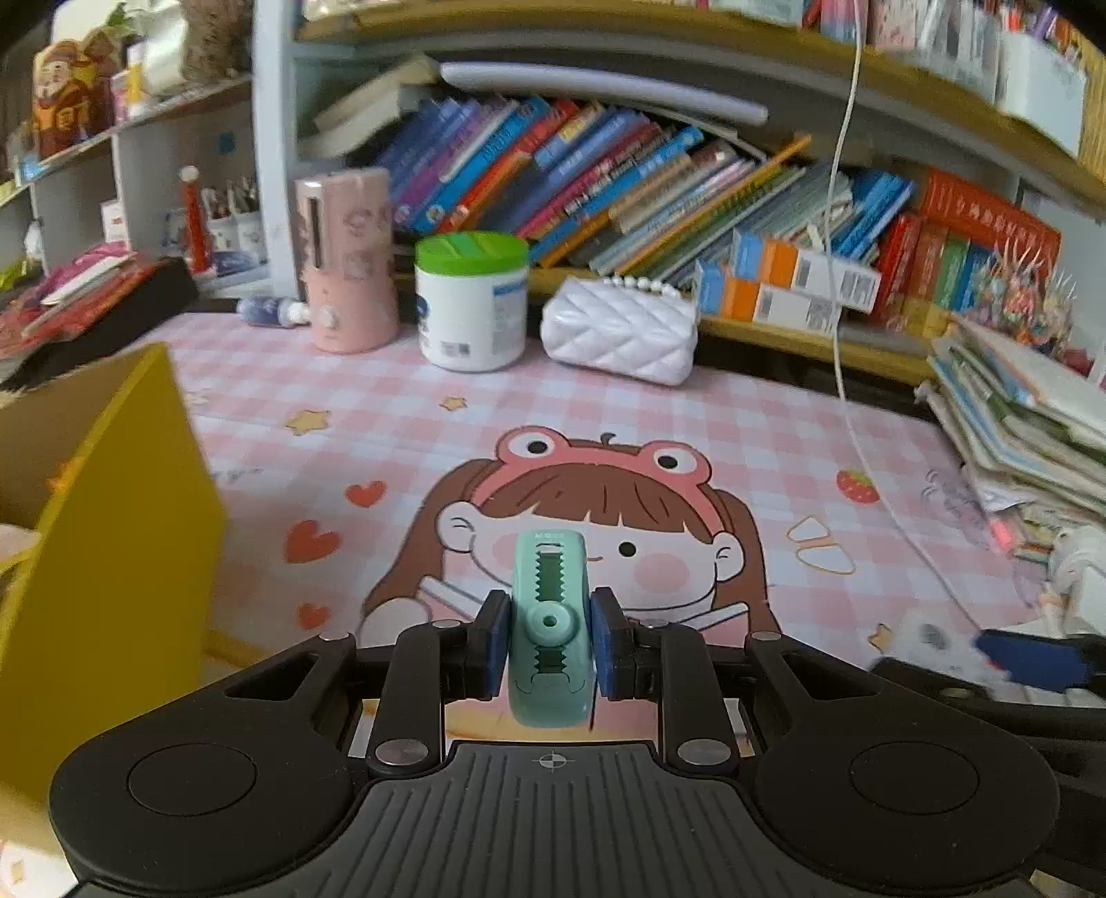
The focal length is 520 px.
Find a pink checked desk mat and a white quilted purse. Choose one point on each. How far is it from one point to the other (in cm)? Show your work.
Pink checked desk mat: pixel (726, 428), depth ≈ 37.1 cm
White quilted purse: pixel (618, 331), depth ≈ 38.0 cm
Offset across the image ≈ 10.9 cm
Depth offset = 38.0 − 37.1 = 0.9 cm
Straight-line distance = √(offset across the image² + depth offset²) = √(10.9² + 0.9²) = 10.9 cm
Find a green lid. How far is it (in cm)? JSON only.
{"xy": [471, 255], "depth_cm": 35.6}
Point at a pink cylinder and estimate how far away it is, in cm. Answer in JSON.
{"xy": [346, 262], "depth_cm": 37.8}
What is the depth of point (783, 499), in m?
0.312
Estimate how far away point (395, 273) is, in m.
0.465
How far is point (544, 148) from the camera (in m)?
0.439
